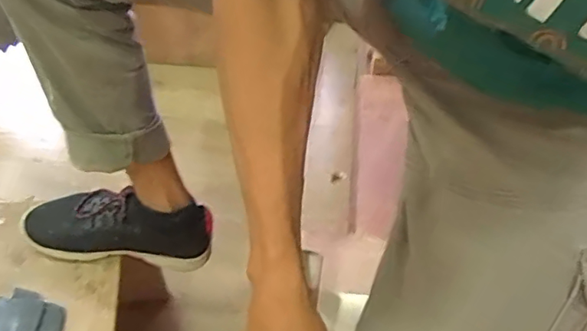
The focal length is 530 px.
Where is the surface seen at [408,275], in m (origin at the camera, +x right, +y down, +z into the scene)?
(0.088, 0.087, 0.427)

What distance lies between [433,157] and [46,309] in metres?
0.508

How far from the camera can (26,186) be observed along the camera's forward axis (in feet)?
4.061

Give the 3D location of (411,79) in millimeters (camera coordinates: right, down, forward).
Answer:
(90, -67, 439)

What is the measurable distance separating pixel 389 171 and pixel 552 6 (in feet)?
1.523

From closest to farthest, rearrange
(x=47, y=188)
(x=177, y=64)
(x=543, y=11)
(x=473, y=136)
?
1. (x=543, y=11)
2. (x=473, y=136)
3. (x=47, y=188)
4. (x=177, y=64)

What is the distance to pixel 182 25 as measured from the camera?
144.5 cm

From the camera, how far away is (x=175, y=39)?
143.9 cm

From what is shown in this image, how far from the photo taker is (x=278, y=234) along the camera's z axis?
1.252 ft

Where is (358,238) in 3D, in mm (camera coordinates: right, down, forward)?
(73, 86, 627)

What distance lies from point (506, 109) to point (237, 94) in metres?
0.206

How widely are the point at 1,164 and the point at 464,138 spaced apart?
1.198m

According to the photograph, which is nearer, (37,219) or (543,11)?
(543,11)

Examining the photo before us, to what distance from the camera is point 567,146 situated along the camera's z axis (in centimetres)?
41.0

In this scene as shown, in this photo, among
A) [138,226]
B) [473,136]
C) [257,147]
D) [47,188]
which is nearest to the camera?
[257,147]

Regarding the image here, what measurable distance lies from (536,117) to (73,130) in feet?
1.457

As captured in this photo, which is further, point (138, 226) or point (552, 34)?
point (138, 226)

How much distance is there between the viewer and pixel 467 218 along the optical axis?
1.356 ft

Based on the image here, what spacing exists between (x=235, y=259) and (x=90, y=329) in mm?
442

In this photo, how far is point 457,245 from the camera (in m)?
0.411

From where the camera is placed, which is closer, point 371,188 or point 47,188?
point 371,188

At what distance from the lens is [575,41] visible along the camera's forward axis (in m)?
0.274

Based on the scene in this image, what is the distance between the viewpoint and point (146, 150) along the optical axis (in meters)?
0.608
